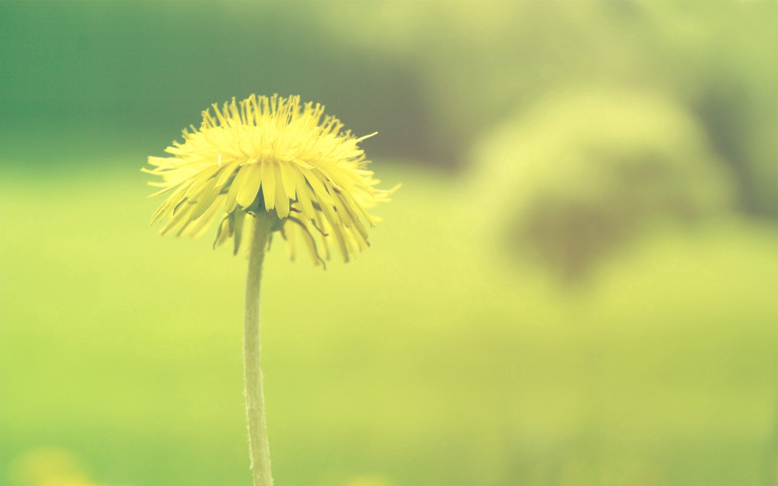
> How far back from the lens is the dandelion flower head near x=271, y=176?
Approx. 9.7 cm
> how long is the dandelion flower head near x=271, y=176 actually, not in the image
Approx. 4.0 cm
